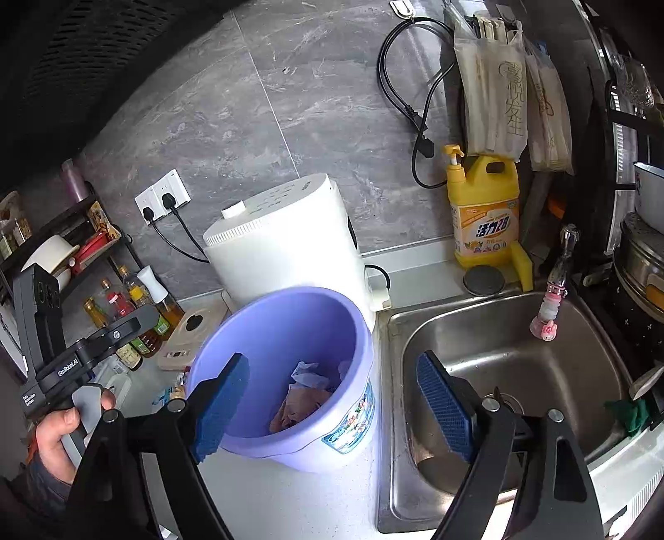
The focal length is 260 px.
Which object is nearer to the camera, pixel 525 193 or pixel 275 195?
pixel 275 195

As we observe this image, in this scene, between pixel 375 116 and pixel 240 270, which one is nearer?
pixel 240 270

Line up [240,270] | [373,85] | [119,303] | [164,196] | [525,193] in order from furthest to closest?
[119,303] > [164,196] > [525,193] > [373,85] > [240,270]

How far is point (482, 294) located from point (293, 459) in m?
0.387

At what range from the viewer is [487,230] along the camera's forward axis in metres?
0.395

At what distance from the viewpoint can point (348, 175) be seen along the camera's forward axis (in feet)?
1.488

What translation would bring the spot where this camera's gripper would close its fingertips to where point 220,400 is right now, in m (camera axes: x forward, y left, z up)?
(-0.049, 0.042, -0.006)

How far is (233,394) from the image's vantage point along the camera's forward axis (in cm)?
9.1

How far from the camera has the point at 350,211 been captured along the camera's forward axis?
1.631ft

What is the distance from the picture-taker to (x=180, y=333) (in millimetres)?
585

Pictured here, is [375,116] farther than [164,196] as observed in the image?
No

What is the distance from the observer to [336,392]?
17.2cm

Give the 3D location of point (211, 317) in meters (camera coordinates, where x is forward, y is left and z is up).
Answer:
(0.596, 0.306, -0.084)

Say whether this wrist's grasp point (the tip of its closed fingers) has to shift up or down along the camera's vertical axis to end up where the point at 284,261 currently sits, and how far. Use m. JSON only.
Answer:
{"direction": "up", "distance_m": 0.065}

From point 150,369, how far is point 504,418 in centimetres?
76.4

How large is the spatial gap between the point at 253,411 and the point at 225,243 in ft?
0.716

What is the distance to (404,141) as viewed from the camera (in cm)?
40.1

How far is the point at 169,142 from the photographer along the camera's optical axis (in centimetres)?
41.9

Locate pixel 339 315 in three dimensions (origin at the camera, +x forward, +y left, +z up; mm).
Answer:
(267, -8, -32)

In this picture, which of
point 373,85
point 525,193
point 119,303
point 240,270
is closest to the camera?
point 240,270

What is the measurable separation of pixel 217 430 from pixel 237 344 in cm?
24.0

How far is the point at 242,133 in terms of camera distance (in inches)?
16.29

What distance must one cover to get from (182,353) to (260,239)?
409 mm

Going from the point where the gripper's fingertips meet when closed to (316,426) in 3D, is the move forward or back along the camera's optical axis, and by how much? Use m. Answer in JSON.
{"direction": "forward", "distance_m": 0.027}

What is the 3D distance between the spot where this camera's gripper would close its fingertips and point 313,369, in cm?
23.0

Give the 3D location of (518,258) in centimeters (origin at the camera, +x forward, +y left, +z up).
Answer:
(37.0, -33.9, 4.7)

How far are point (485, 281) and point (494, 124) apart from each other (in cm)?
28.0
